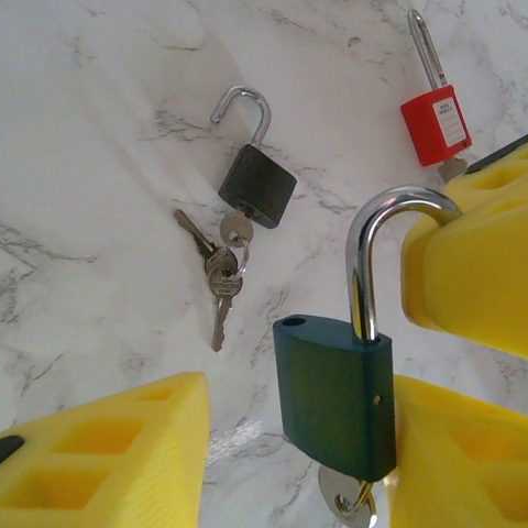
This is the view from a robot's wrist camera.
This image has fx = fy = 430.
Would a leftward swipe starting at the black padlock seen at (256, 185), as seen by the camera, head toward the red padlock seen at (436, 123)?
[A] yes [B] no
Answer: [B] no
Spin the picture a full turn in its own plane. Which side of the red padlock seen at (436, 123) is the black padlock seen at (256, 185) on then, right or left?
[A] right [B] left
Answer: [B] left
